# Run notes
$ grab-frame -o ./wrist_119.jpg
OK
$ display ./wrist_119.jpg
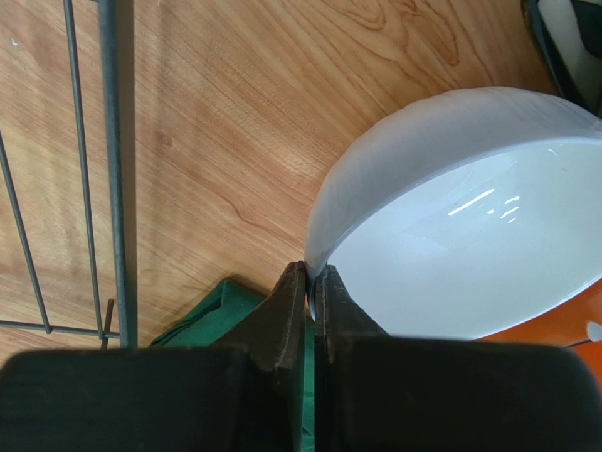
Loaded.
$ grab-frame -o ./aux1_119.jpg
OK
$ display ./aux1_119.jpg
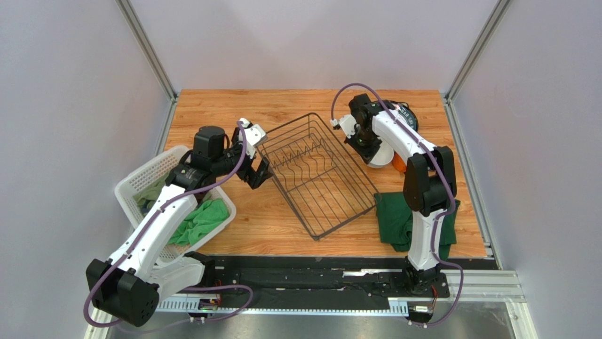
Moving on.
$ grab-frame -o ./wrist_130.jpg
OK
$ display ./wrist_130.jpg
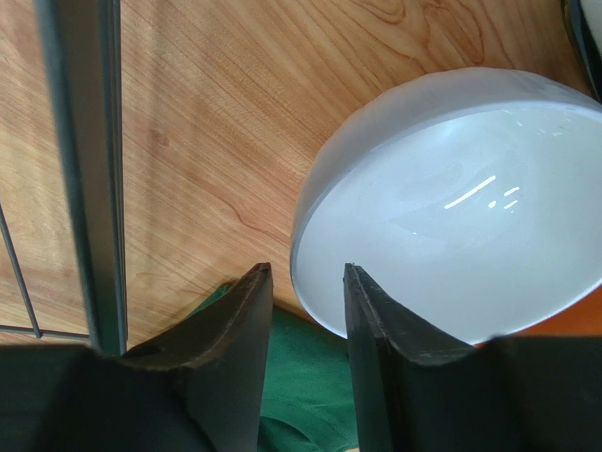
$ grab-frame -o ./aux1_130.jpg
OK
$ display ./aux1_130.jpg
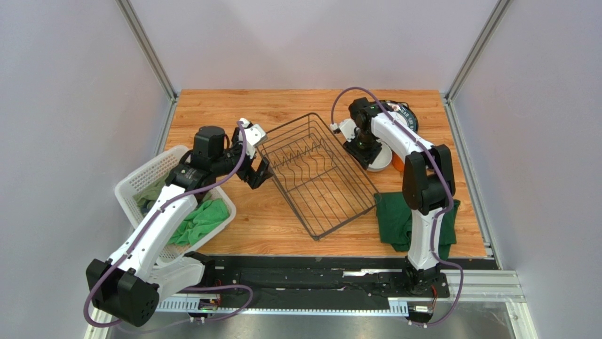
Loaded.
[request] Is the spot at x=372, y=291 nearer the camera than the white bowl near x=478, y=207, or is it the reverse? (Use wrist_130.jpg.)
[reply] spot at x=372, y=291
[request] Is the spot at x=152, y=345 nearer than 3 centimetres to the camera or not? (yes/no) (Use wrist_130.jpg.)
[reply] no
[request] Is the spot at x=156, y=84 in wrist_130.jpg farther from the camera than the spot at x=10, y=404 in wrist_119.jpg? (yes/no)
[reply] yes
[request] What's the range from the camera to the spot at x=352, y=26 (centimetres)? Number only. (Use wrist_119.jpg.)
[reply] 15.9
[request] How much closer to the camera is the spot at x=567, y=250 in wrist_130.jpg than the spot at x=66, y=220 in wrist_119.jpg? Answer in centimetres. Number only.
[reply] 6.7
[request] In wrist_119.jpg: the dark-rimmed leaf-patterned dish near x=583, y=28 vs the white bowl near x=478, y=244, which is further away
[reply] white bowl
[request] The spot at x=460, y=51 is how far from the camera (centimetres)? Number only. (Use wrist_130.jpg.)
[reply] 15.2
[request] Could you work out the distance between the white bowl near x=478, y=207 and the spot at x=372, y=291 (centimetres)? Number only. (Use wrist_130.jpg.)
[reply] 8.0
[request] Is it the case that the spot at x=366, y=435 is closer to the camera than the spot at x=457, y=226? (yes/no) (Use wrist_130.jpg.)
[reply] yes
